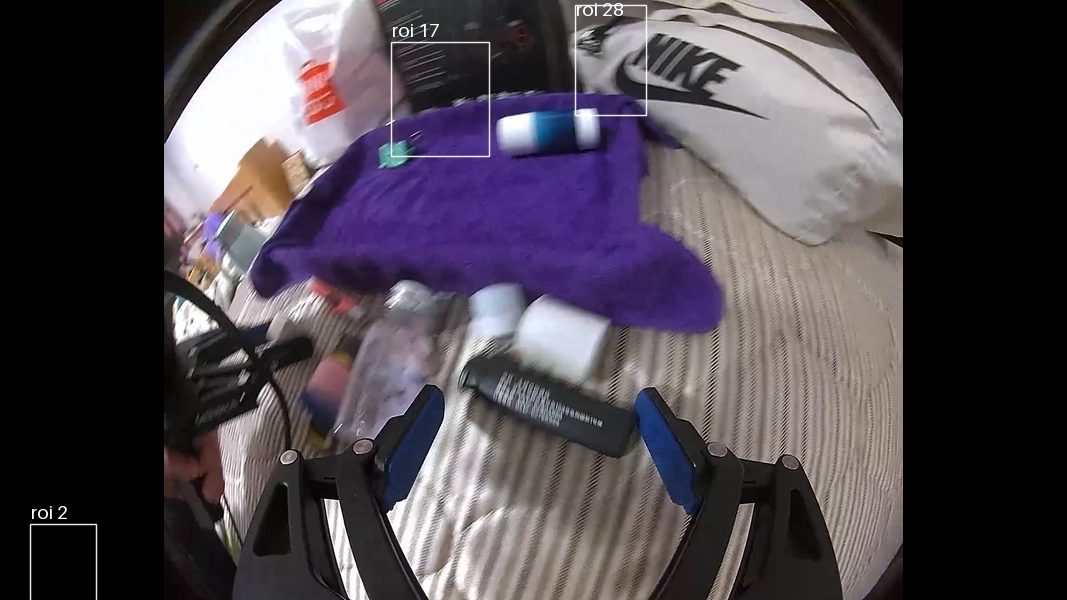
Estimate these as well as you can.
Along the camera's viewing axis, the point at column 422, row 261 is 13 cm out.
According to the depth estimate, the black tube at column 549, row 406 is 11 cm from the camera.
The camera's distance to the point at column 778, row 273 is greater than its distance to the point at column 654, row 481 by 3 cm.
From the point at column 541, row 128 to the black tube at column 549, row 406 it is 20 cm.
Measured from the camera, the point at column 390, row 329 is 12 cm away.
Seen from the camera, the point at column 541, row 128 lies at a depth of 19 cm.
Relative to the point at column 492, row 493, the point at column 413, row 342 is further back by 2 cm.
